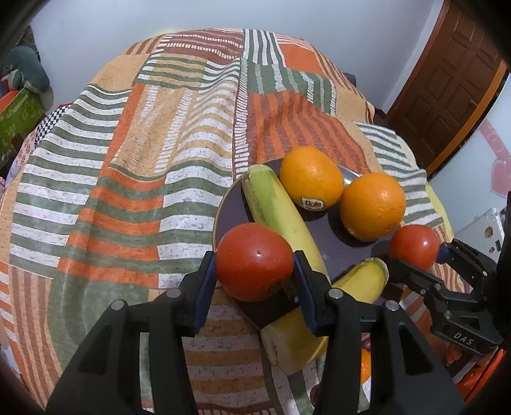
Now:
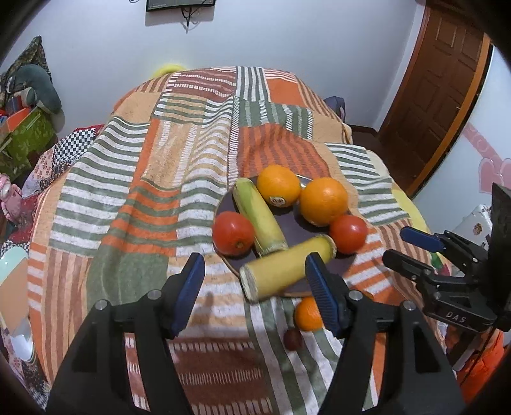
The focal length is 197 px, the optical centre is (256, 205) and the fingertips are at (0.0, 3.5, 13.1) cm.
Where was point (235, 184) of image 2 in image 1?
[246, 174]
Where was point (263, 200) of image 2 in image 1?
[291, 202]
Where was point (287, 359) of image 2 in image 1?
out of view
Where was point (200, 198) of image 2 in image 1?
[192, 195]
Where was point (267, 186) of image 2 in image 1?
[296, 179]
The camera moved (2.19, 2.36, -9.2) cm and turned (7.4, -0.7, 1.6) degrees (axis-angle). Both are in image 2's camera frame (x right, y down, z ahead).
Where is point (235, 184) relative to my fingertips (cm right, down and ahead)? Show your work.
In image 1: (246, 174)
Lens distortion: small
With the camera's turn undone = (246, 174) rotated by (-7.4, 0.7, -1.6) degrees = (248, 200)
Disparity in y = 200 − 184 = 16 px
Pixels from centre = 200 − 205 = -5 px
Depth = (focal length × move down − pixels from centre × move ahead) ÷ disparity = (197 × 2.36 − (-5) × (-9.2)) ÷ 16 = (464.92 − 46) ÷ 16 = 418.92 ÷ 16 = 26.2 cm
Right of the camera = (x − centre x) × depth ÷ focal length = (235 − 256) × 26.2 ÷ 197 = -2.8 cm
Down from the camera = (y − centre y) × depth ÷ focal length = (184 − 205) × 26.2 ÷ 197 = -2.8 cm
Offset = (right, down, depth) − fingertips = (-2.8, -2.8, 26.2) − (0.0, 3.5, 13.1) = (-2.8, -6.3, 13.1) cm
Between the fingers? no
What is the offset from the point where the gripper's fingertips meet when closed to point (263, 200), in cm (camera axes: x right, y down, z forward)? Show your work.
In image 1: (291, 202)
Lens distortion: small
With the camera's turn undone = (291, 202) rotated by (-7.4, 0.7, -1.6) degrees = (294, 227)
Disparity in x = 294 − 263 = 31 px
Pixels from centre = 294 − 256 = 38 px
Depth = (focal length × move right − pixels from centre × move ahead) ÷ disparity = (197 × 2.19 − 38 × (-9.2)) ÷ 31 = (431.43 − (-349.6)) ÷ 31 = 781.03 ÷ 31 = 25.2 cm
Right of the camera = (x − centre x) × depth ÷ focal length = (263 − 256) × 25.2 ÷ 197 = 0.9 cm
Down from the camera = (y − centre y) × depth ÷ focal length = (200 − 205) × 25.2 ÷ 197 = -0.6 cm
Offset = (right, down, depth) − fingertips = (0.9, -0.6, 25.2) − (0.0, 3.5, 13.1) = (0.9, -4.1, 12.1) cm
Between the fingers? no
